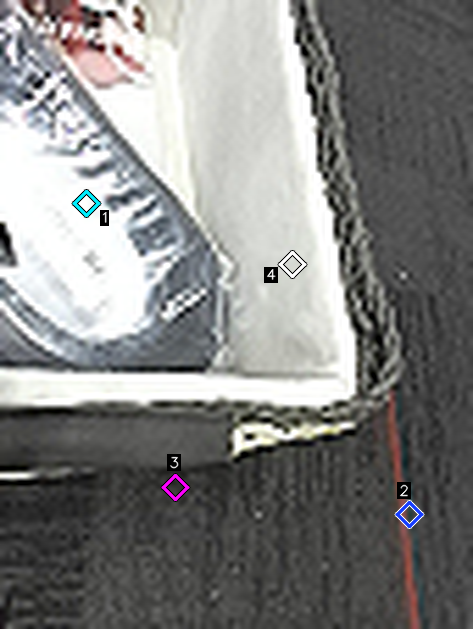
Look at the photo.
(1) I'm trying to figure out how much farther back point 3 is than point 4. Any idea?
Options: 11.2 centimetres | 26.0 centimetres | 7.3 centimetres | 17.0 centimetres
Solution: 7.3 centimetres
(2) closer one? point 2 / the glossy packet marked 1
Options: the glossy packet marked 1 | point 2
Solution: the glossy packet marked 1
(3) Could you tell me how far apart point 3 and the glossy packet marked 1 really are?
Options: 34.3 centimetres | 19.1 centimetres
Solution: 19.1 centimetres
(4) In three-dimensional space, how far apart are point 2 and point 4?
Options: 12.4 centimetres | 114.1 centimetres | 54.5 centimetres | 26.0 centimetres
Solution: 26.0 centimetres
